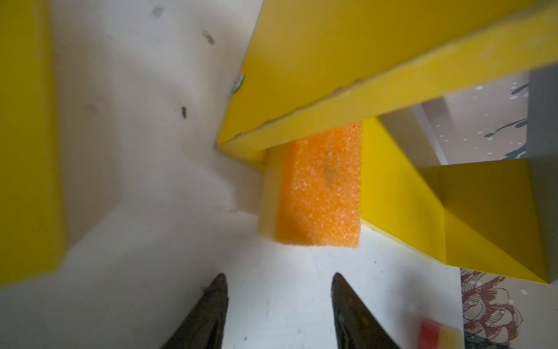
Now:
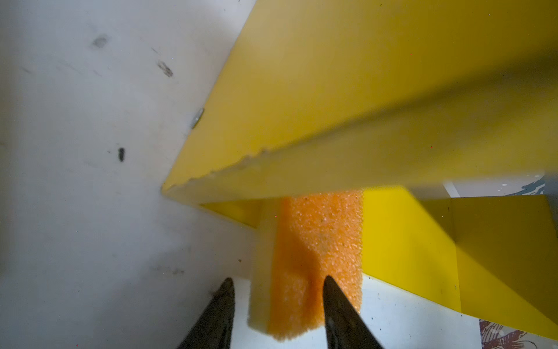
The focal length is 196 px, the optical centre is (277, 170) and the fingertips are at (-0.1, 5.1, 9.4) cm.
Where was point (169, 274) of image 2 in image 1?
[227, 212]
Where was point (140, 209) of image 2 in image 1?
[201, 159]
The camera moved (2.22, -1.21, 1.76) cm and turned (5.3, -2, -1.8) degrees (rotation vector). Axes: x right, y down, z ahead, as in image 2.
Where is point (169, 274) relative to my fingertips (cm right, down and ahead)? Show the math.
Same point in image 1: (227, 212)
Lens distortion: small
Corrected for the turn = (227, 212) rotated by (-5.3, 2, 1.8) degrees = (232, 229)
Shift in x = 232 - 169 = 63 px
Pixels from centre = 232 - 277 = -45 px
Depth = (focal length * move right - pixels from centre * move ahead) / shift = (196 * 2.22 - (-45) * 1.76) / 63 = (435.12 - (-79.2)) / 63 = 514.32 / 63 = 8.2 cm
Right of the camera ~ -4.5 cm
Down from the camera ~ 4.1 cm
Offset = (right, down, depth) - fingertips = (-4.5, 4.1, 8.2) - (-0.1, 5.1, 9.4) = (-4.4, -1.0, -1.2) cm
Between the fingers? maybe
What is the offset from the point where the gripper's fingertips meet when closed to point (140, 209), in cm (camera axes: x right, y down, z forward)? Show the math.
Same point in image 1: (201, 159)
Lens distortion: small
Corrected for the turn = (201, 159) rotated by (-5.3, 2, 1.8) degrees = (209, 175)
Shift in x = 209 - 140 = 69 px
Pixels from centre = 209 - 277 = -68 px
Depth = (focal length * move right - pixels from centre * move ahead) / shift = (196 * 2.22 - (-68) * 1.76) / 69 = (435.12 - (-119.68)) / 69 = 554.8 / 69 = 8.0 cm
Right of the camera = (x - centre x) * depth / focal length = (140 - 277) * 8.0 / 196 = -5.6 cm
Down from the camera = (y - centre y) * depth / focal length = (209 - 170) * 8.0 / 196 = 1.6 cm
Offset = (right, down, depth) - fingertips = (-5.6, 1.6, 8.0) - (-0.1, 5.1, 9.4) = (-5.5, -3.5, -1.4) cm
Between the fingers? no
